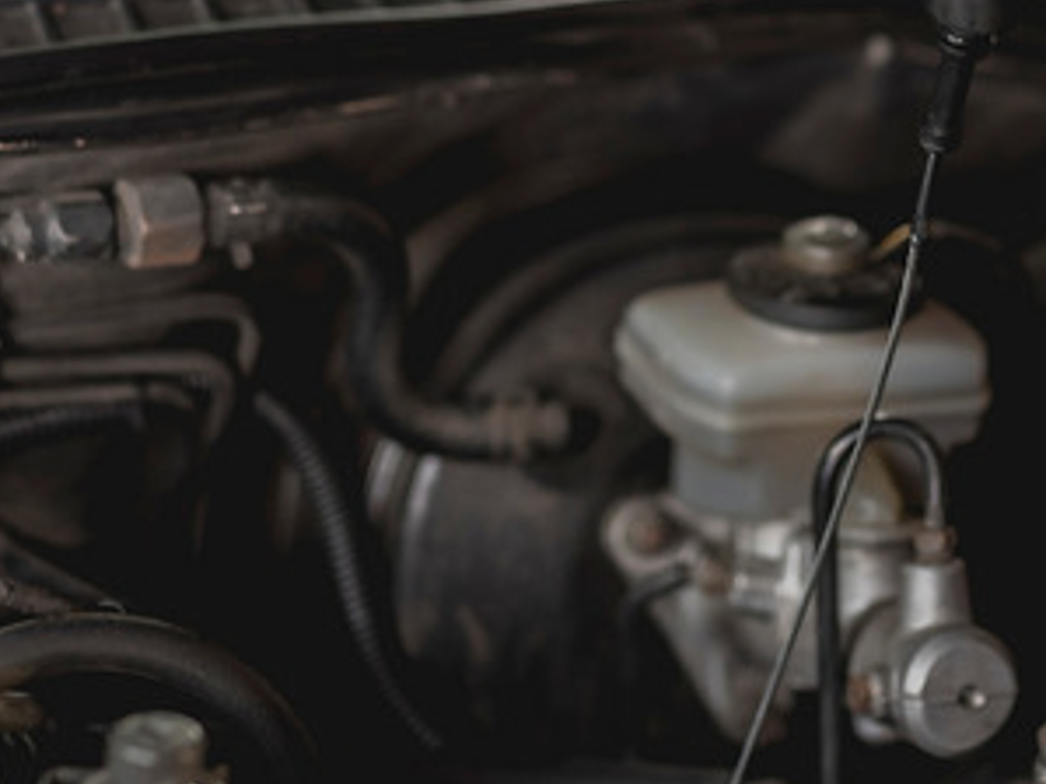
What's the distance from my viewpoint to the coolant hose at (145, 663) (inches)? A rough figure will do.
37 in
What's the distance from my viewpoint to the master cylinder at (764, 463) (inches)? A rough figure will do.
43 in
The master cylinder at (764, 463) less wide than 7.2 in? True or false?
true
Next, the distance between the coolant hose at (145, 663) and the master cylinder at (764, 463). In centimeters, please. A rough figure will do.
22 cm
